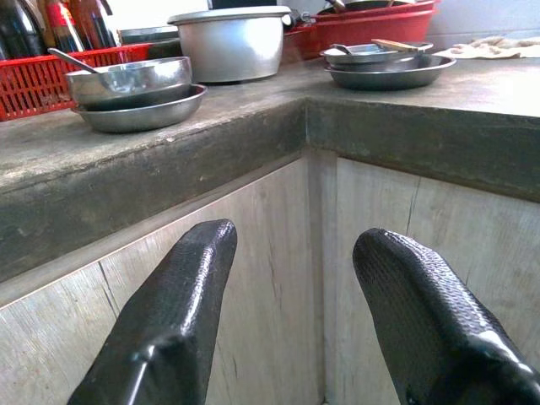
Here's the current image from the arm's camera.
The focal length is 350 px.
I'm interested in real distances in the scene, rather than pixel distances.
Point (251, 262) lies at a distance from point (124, 117) of about 10.3 inches.
Point (110, 319) lies at a distance from point (437, 78) of about 21.7 inches.
Point (35, 163) lies at a distance from point (488, 219) of about 19.1 inches.
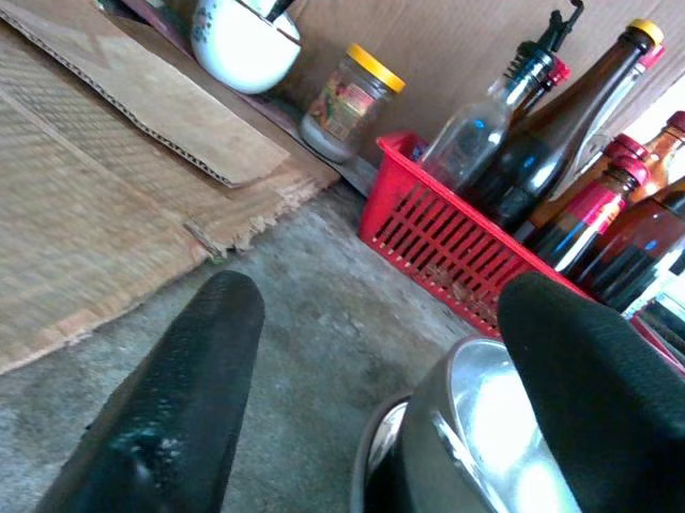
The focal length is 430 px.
Point (355, 275) lies at a distance from point (553, 212) of about 7.3 inches.
Point (337, 228) lies at a distance from point (640, 244) of about 9.7 inches.
Point (192, 122) lies at a distance from point (578, 142) of about 12.3 inches.
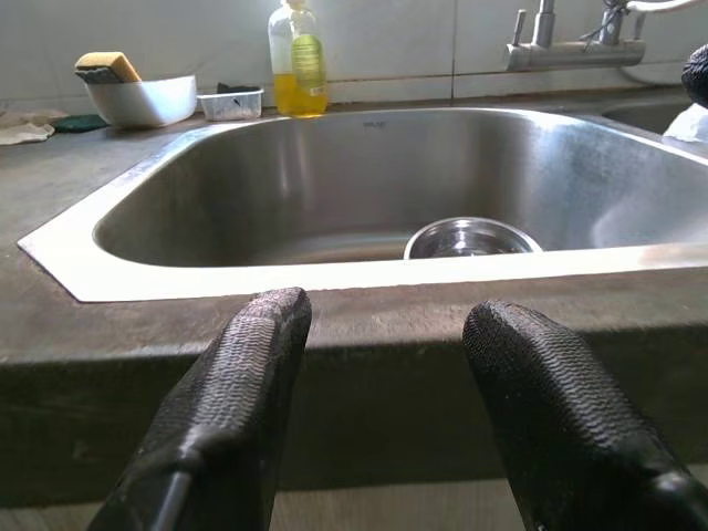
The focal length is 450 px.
Point (422, 90) lies at a distance from point (633, 178) of about 13.0 inches.
Point (237, 355) lies at a distance from point (268, 220) of about 21.4 inches.
Point (518, 290) lies at a distance from point (528, 54) of about 18.1 inches.
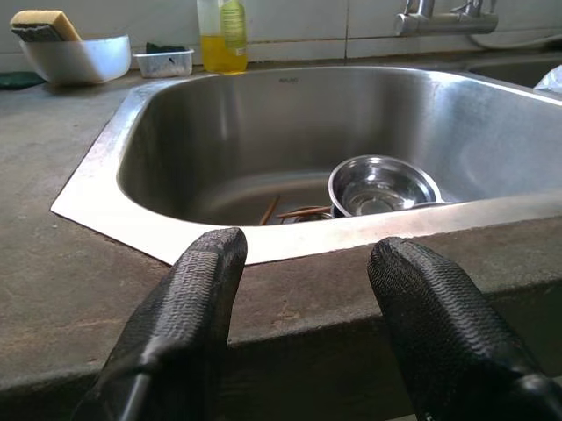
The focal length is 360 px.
Point (363, 182) lies at a distance from point (74, 324) of about 18.9 inches.
Point (76, 154) lies at a distance from point (46, 199) of about 3.0 inches.
Point (210, 303) lies at a distance from point (320, 17) of about 24.6 inches.
